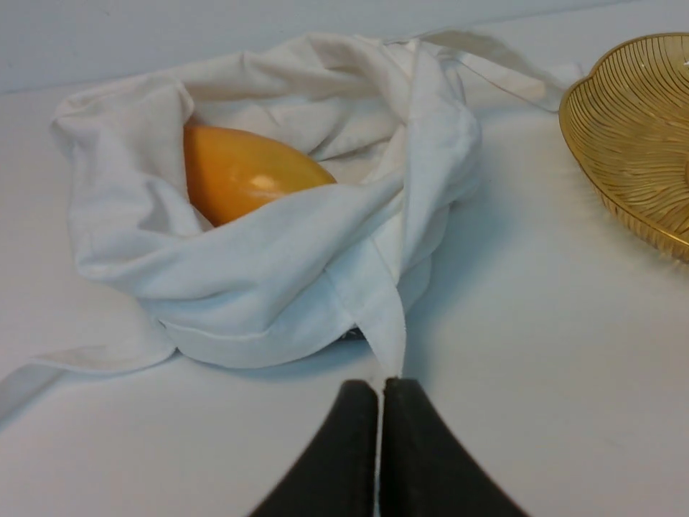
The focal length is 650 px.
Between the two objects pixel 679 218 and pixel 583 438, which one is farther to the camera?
pixel 679 218

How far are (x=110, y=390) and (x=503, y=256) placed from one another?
0.691 feet

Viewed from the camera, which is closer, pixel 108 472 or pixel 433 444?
pixel 433 444

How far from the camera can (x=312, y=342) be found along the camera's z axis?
0.904 feet

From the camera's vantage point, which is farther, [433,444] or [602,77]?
[602,77]

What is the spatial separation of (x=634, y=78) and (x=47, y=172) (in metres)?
0.403

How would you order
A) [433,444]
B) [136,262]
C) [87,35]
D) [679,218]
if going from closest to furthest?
[433,444] → [136,262] → [679,218] → [87,35]

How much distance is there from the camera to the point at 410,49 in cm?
31.8

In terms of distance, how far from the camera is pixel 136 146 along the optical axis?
0.884ft

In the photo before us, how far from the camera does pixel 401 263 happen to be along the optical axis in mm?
264

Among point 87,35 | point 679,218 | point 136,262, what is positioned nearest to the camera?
point 136,262

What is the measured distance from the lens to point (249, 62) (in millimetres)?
360

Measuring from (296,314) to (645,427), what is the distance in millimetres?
150

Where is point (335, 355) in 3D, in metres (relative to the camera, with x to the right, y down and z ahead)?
(-0.004, 0.047, 0.317)

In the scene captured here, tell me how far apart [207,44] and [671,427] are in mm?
474

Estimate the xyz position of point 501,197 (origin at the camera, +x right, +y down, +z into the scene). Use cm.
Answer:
(9.3, -3.7, 38.3)

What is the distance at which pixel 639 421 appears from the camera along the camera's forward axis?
0.866ft

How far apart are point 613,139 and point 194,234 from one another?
0.851 ft

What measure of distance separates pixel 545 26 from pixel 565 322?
36.3cm

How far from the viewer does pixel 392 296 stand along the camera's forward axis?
262mm

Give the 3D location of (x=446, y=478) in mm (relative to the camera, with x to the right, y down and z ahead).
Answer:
(13, 28, 82)

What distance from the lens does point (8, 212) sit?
44.1cm

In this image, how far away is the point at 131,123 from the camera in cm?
28.4
